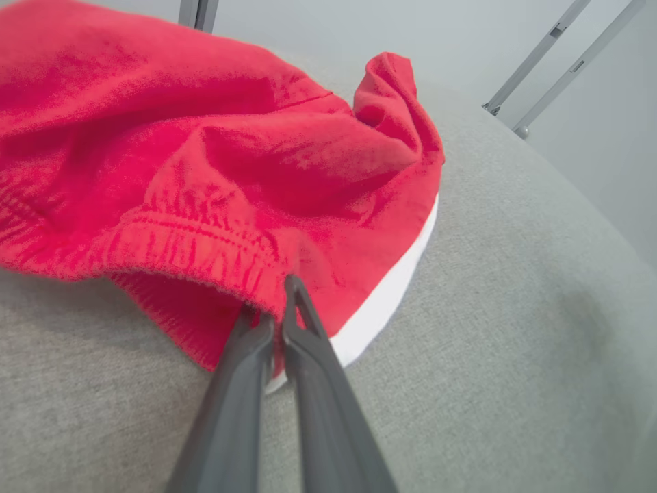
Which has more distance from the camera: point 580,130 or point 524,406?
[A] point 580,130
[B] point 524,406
[A]
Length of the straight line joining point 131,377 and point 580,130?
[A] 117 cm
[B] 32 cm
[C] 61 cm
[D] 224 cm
[A]
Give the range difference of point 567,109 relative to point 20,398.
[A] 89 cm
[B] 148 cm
[A]
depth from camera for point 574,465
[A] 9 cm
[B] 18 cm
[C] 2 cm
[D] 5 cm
[B]
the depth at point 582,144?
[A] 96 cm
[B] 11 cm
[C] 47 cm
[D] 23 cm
[A]
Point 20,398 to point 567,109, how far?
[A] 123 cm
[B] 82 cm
[A]
